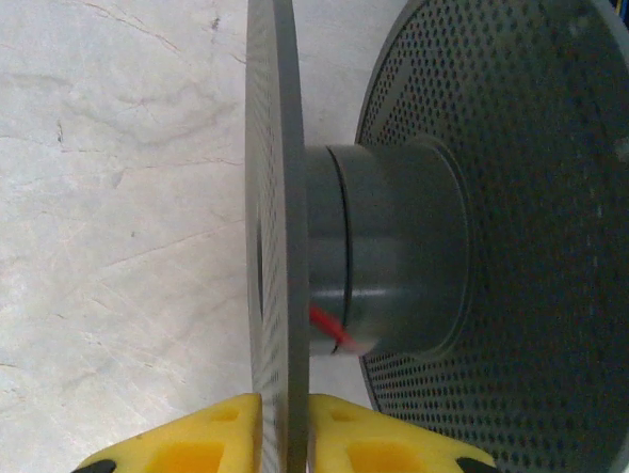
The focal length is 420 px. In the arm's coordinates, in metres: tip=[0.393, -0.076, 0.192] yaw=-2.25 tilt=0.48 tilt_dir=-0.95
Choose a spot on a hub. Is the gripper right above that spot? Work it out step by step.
Hub: at (385, 257)
Where the gripper would land: (285, 416)
Error right in the picture: about 0.037 m
Error up in the picture: about 0.035 m
Picture right, in the arm's axes = (cos(yaw), sin(yaw)) = (cos(-2.25), sin(-2.25)) = (-0.628, -0.778)
Picture up, in the arm's axes = (-sin(yaw), cos(yaw)) = (0.778, -0.628)
Move = error right * picture right + error up * picture up = 0.037 * (-0.628, -0.778) + 0.035 * (0.778, -0.628) = (0.004, -0.051) m
New position = tip + move = (0.393, -0.076) + (0.004, -0.051) = (0.397, -0.127) m
Length of the move = sqrt(0.004^2 + (-0.051)^2) = 0.051 m
Lined up (within 0.02 m)? 0.051 >= 0.02, so no
